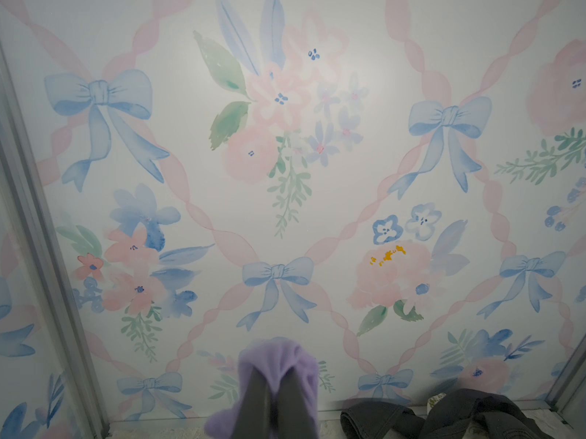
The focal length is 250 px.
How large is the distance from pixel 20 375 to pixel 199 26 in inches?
22.56

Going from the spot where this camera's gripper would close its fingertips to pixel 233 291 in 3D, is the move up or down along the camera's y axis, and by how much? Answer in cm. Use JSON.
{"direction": "down", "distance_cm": 8.4}

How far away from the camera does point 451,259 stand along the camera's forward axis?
1.795 ft

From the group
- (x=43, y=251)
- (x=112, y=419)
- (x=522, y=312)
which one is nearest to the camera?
(x=43, y=251)

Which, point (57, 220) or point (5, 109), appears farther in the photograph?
point (57, 220)

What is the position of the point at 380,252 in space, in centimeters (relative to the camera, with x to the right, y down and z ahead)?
(17.5, 6.5, 51.5)

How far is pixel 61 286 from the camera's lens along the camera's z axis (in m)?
0.399

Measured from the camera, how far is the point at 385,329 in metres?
0.585

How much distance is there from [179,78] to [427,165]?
437mm

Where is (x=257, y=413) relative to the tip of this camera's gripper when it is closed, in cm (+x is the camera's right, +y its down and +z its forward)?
(0.0, -0.5, -2.9)

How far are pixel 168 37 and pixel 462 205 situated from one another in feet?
1.869

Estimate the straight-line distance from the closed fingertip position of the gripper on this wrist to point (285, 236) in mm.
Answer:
376

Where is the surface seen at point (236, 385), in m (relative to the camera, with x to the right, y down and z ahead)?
(-0.137, 0.370, 0.567)

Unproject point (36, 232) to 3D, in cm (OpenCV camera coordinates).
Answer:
(-40.5, 1.9, 35.3)

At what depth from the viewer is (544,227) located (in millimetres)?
552

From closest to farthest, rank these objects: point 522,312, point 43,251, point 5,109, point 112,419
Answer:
point 5,109
point 43,251
point 112,419
point 522,312

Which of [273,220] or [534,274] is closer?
[273,220]

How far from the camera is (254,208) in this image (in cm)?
43.9

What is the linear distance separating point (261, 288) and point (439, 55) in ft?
1.573

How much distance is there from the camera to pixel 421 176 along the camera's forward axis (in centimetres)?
47.5

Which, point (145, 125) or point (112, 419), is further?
point (112, 419)

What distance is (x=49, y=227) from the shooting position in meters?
0.375

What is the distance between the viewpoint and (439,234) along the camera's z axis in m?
0.522

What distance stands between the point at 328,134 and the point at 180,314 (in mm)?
431

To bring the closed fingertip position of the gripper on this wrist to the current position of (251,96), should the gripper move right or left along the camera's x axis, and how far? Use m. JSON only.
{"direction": "left", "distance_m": 0.056}

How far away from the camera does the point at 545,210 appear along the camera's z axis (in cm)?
53.8

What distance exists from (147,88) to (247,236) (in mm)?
268
